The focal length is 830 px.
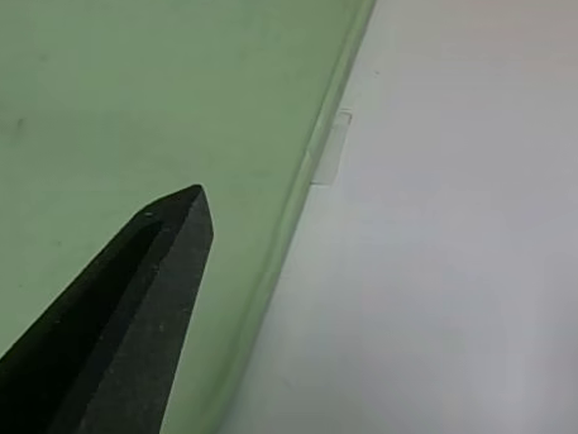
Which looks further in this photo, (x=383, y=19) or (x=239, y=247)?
(x=383, y=19)

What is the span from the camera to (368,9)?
312mm

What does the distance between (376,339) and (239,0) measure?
15.7 cm

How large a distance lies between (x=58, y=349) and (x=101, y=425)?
1.1 cm

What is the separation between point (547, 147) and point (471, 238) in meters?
0.045

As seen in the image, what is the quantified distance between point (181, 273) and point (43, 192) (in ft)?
0.587

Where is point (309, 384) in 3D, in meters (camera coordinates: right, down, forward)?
(0.006, 0.046, 0.229)

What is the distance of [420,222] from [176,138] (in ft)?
0.294

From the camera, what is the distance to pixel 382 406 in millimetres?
221

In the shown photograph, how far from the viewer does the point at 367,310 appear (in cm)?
24.0

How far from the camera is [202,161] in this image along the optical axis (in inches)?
11.14

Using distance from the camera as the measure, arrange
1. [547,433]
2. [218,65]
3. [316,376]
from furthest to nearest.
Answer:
[218,65] → [316,376] → [547,433]

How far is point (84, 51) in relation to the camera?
1.061 feet

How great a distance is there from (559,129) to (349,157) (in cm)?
7.1

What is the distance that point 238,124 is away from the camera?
29.0 centimetres

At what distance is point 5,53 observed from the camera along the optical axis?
1.077ft

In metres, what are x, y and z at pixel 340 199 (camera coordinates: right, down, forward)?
(0.017, -0.006, 0.266)

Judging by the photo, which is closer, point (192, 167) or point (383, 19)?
point (192, 167)

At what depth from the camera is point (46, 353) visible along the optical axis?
9.4cm

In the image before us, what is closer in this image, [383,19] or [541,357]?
[541,357]

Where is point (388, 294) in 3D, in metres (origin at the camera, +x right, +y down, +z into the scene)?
(0.030, 0.023, 0.242)

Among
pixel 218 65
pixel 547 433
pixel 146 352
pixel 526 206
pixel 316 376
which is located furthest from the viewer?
pixel 218 65

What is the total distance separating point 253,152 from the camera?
282 millimetres
